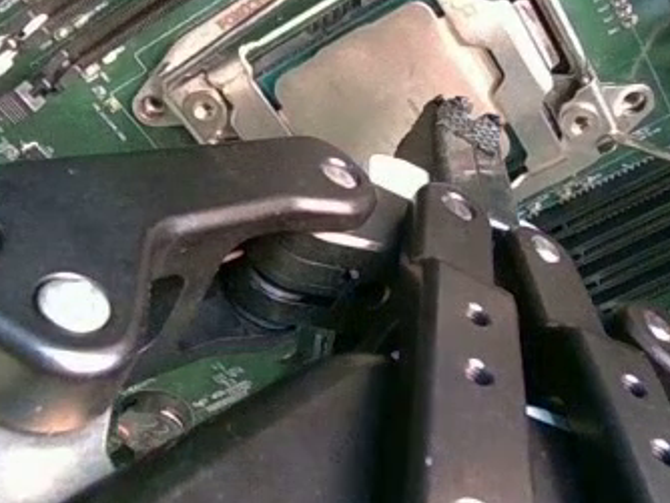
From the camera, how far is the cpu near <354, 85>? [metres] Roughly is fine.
0.17 metres.
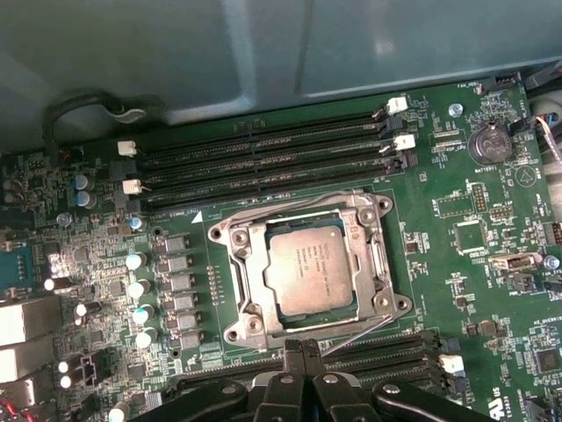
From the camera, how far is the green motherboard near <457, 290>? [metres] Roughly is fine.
0.19 metres.
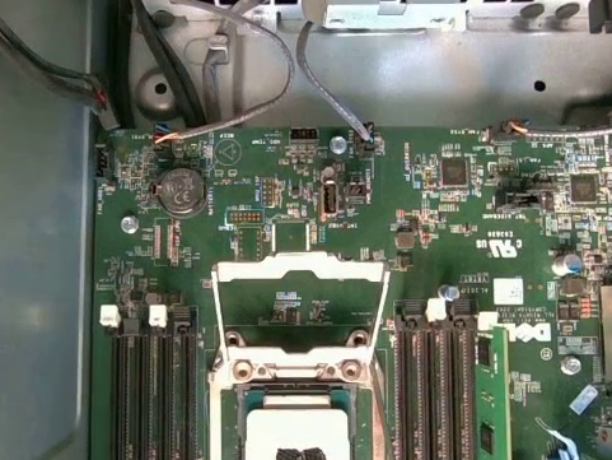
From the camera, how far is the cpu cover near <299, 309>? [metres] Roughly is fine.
0.22 metres.
